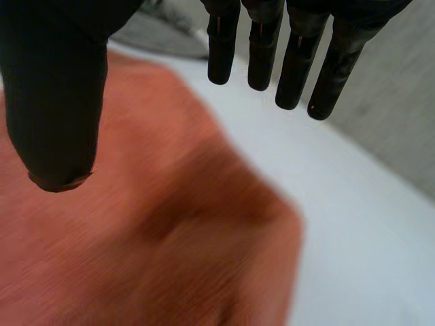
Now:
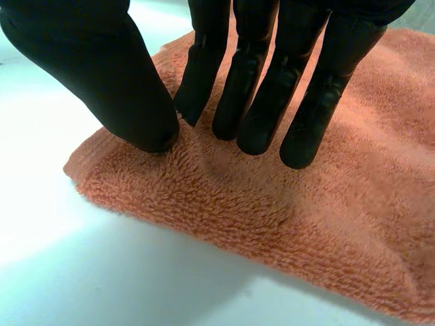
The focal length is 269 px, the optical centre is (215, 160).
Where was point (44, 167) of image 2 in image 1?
out of view
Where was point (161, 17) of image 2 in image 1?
out of view
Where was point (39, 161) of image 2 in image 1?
out of view
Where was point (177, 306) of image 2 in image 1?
out of view
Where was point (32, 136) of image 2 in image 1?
out of view
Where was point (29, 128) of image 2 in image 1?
out of view
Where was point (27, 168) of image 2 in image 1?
out of view
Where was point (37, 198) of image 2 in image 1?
out of view
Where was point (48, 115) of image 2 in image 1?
out of view
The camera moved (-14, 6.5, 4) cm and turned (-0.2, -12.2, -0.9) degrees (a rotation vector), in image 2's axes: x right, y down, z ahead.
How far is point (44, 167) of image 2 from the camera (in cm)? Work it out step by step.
Match in image 1: out of view, so can't triangulate
Estimated depth ~ 13.6 cm
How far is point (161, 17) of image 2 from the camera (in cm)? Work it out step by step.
Match in image 1: out of view, so can't triangulate
Estimated depth ~ 27.2 cm
